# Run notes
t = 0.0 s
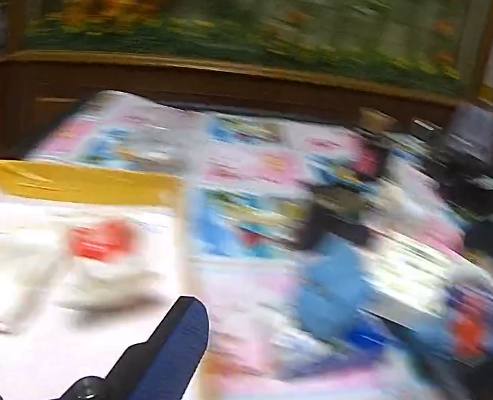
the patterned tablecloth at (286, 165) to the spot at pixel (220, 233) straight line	20 cm
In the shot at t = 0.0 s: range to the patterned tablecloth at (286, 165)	56 cm
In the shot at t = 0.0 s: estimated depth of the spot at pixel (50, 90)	134 cm
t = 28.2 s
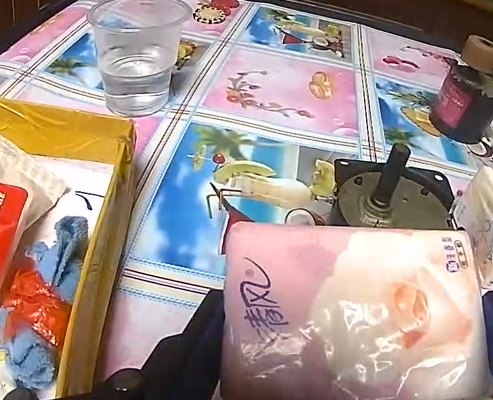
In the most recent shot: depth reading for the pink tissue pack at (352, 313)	10 cm
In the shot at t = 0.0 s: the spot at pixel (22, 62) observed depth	128 cm
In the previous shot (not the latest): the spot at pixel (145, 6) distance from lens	129 cm
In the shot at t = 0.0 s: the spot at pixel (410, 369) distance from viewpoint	25 cm
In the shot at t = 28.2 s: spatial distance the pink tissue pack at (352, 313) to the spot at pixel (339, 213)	8 cm
